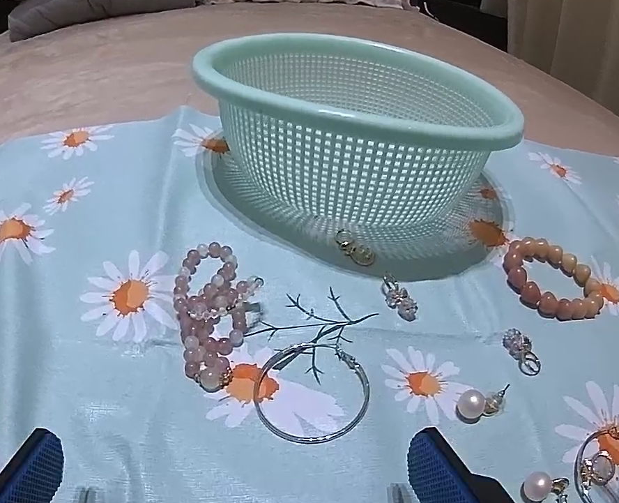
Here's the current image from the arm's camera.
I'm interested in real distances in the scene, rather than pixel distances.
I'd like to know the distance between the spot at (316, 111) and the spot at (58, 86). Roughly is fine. About 46cm.
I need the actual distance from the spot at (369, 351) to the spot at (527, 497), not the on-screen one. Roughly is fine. About 9cm.
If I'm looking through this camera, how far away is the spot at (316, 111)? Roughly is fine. About 18cm.
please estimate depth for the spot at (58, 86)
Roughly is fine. About 46cm.
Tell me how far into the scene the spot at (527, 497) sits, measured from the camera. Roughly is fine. About 13cm.
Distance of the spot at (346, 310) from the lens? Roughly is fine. About 20cm.
